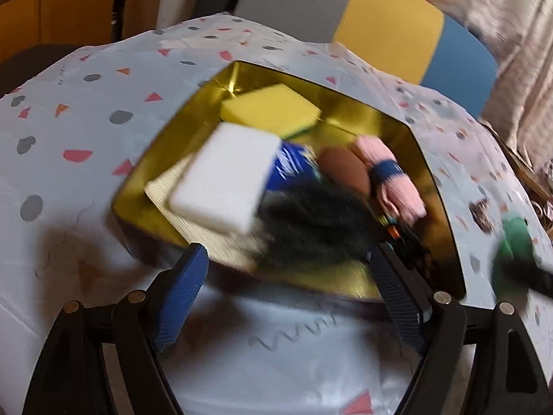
From where the camera stands, is the brown egg-shaped sponge at pixel (338,163) or the white sponge block at pixel (220,188) closer? Answer: the white sponge block
Check whether the white sponge block at pixel (220,188) measures more than 10 centimeters from side to side. Answer: no
How far away does the yellow sponge at pixel (274,109) sit from the point where this was shot? (Unit: centimeters) Answer: about 28.0 centimeters
How much distance separates the camera from the pink roll at pixel (397,194)? (Unit: centimeters) Answer: about 24.8 centimeters
